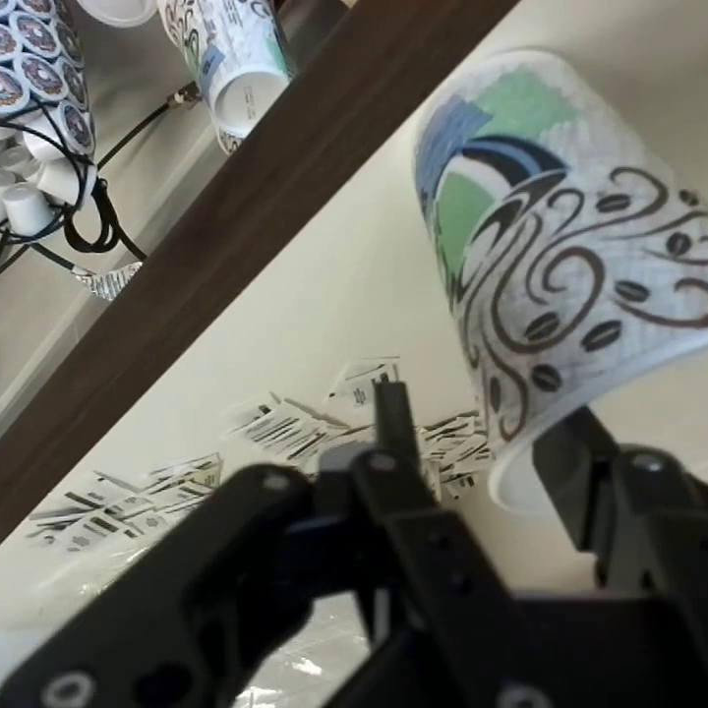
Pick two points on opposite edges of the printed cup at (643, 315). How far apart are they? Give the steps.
Actual size ≈ 12.1 cm
Endpoints: (562, 60), (691, 463)
Apparent size = √((691 − 562)² + (463 − 60)²) = 423 px
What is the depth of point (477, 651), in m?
0.076
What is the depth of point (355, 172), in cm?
23.2
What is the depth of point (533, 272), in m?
0.162
